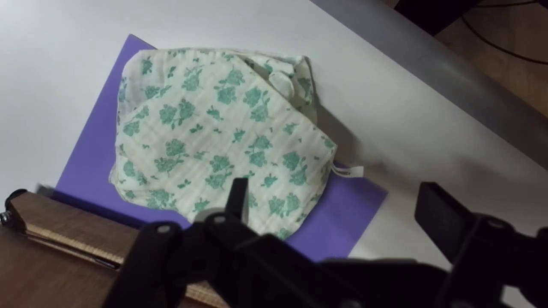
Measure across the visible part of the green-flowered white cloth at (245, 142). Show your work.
Physical size ≈ 16.8 cm
Endpoints: (116, 129), (335, 152)
Size in pixels = √((335 - 116)² + (152 - 129)²) = 220 px
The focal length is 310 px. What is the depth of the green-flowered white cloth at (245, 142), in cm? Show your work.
Distance from the camera = focal length × physical size / size in pixels = 310 × 16.8 / 220 = 23.7 cm
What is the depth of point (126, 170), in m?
0.258
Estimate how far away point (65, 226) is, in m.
0.255
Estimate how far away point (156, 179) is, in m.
0.239
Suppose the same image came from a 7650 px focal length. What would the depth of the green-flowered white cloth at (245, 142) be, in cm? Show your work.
Distance from the camera = focal length × physical size / size in pixels = 7650 × 16.8 / 220 = 584.2 cm
